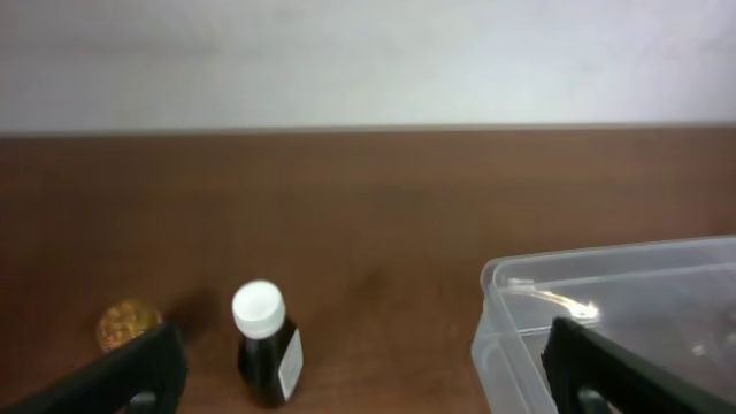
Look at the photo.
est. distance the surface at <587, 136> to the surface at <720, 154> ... 19.7 centimeters.
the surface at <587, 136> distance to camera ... 60.7 centimeters.
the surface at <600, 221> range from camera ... 45.2 centimeters.
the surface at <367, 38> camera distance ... 51.7 centimeters.
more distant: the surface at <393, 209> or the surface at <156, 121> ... The surface at <156, 121>.
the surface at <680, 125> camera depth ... 64.4 centimeters.
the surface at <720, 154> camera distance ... 57.7 centimeters.
